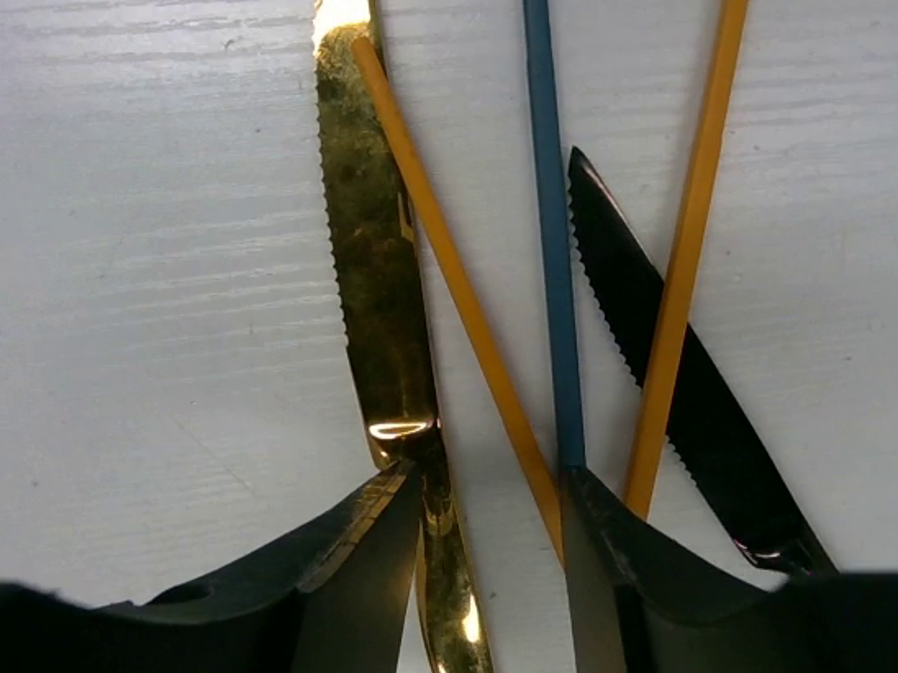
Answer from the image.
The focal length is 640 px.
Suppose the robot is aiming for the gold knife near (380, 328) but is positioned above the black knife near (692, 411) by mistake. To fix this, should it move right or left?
left
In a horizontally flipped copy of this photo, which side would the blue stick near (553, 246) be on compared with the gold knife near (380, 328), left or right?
left
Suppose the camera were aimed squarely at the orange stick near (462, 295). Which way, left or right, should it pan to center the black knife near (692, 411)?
right
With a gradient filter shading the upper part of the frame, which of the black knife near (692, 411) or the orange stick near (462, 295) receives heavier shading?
the orange stick
